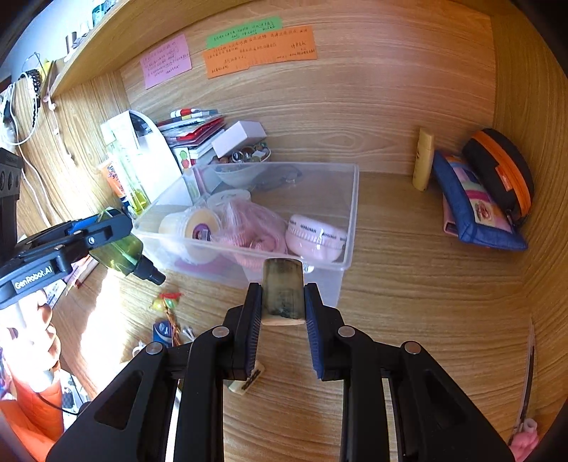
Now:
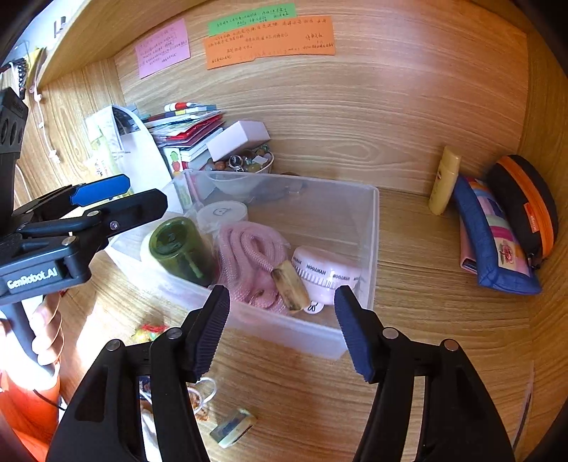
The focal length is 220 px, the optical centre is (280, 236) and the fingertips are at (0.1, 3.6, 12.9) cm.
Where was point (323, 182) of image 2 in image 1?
[312, 165]
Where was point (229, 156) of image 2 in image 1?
[232, 152]
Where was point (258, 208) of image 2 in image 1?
[260, 195]
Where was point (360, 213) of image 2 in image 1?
[348, 190]
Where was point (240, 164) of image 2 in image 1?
[241, 158]
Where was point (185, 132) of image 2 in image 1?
[193, 133]
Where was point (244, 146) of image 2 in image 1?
[244, 143]
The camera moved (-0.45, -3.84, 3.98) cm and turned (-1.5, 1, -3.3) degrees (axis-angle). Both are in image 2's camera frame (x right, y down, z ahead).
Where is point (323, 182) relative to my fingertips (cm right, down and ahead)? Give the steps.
Match in image 1: (312, 165)
Lens distortion: too large to triangulate
Depth ≈ 22.5 cm
Right of the camera ≈ 4.5 cm
Down from the camera ≈ -5.7 cm
From the fingertips = (right, down, depth) - fingertips = (4.5, -5.7, 22.5) - (0.1, 3.6, 12.9) = (4.4, -9.3, 9.6) cm
Is that point where the fingertips would close? no
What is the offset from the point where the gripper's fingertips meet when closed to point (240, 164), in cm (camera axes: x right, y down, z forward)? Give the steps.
Match in image 1: (241, 158)
Lens distortion: too large to triangulate
Depth ≈ 30.5 cm
Right of the camera ≈ -5.9 cm
Down from the camera ≈ -10.5 cm
From the fingertips = (right, down, depth) - fingertips = (-5.9, -10.5, 30.5) - (0.1, 3.6, 12.9) = (-6.0, -14.1, 17.6) cm
Is that point where the fingertips would close? no
